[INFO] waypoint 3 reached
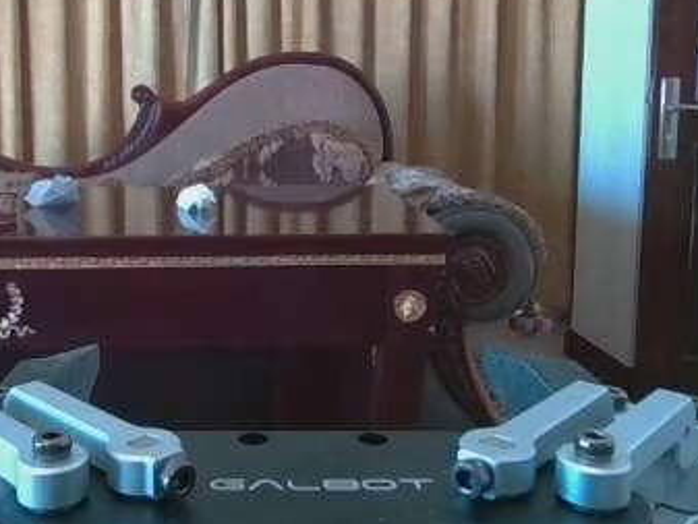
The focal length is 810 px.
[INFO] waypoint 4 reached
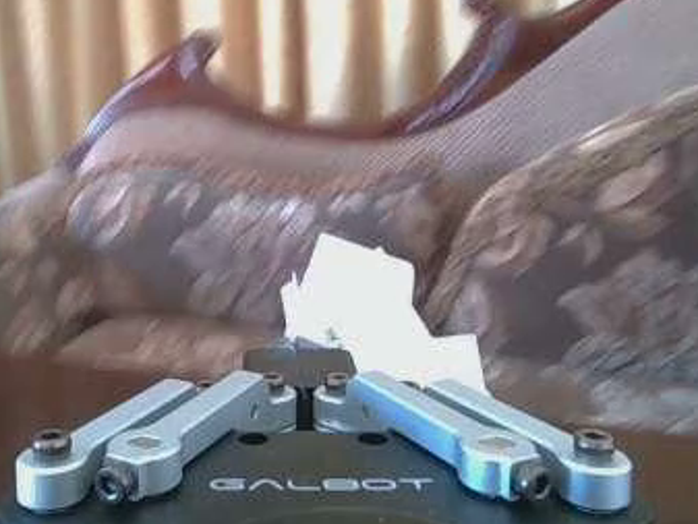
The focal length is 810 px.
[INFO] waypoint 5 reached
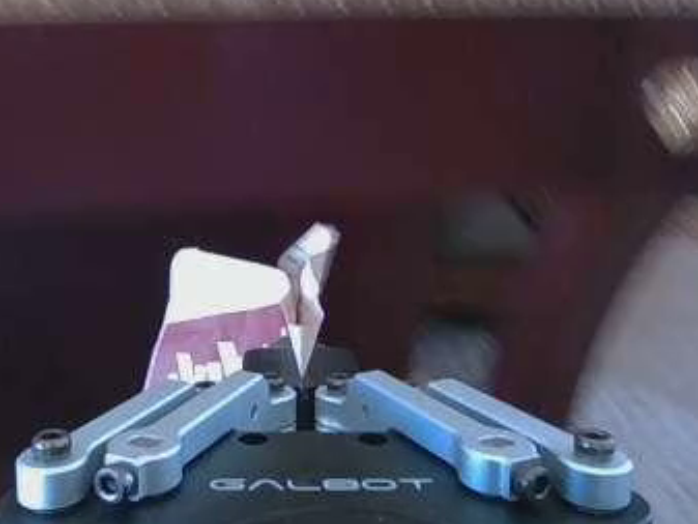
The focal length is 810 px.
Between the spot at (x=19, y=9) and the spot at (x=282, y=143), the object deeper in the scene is the spot at (x=282, y=143).
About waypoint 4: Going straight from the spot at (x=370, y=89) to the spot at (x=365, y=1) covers 0.2 meters.
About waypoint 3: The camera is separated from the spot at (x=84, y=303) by 1.0 meters.
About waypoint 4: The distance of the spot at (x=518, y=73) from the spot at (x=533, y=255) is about 0.4 meters.
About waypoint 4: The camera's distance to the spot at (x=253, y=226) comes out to 1.4 meters.
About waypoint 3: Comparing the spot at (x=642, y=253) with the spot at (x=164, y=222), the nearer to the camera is the spot at (x=164, y=222).
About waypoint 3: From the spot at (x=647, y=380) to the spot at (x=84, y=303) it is 2.0 meters.
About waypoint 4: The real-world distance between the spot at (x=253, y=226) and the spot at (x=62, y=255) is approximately 0.4 meters.
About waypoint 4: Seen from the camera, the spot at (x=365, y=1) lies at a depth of 2.0 meters.
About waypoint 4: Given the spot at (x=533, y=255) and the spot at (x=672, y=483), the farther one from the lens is the spot at (x=533, y=255).
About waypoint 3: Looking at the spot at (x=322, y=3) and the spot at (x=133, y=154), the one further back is the spot at (x=322, y=3).
